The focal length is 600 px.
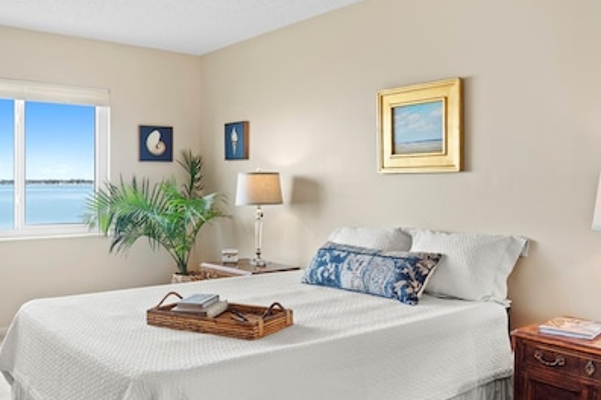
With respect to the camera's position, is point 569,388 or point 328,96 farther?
point 328,96

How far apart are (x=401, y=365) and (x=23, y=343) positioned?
5.58ft

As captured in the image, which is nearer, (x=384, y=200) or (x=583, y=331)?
(x=583, y=331)

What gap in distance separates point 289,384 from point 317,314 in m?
0.63

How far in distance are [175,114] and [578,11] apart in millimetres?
3823

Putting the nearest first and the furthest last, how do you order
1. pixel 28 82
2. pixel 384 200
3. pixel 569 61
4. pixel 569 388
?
pixel 569 388
pixel 569 61
pixel 384 200
pixel 28 82

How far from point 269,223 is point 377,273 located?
1984 millimetres

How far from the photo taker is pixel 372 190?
4071 millimetres

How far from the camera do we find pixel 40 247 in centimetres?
504

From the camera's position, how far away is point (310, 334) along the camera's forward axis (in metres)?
2.39

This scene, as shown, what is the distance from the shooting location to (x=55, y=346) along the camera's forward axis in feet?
7.89

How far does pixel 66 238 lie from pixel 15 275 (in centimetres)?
50

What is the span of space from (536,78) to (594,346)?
141cm

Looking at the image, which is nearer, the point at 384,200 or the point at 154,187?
the point at 384,200

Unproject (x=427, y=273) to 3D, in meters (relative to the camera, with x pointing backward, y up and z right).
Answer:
(-3.10, -0.38, 0.65)

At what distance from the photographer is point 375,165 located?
13.3 feet

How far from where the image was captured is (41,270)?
16.6 ft

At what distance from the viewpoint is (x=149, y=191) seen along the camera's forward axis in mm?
5642

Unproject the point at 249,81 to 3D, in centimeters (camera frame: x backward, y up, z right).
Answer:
(-522, 104, -45)

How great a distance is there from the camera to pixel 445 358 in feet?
8.73

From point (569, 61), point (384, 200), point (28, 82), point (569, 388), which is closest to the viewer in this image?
point (569, 388)

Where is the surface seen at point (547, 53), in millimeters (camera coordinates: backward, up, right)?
(-3090, 752, 1264)

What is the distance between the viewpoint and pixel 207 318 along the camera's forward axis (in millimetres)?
2400
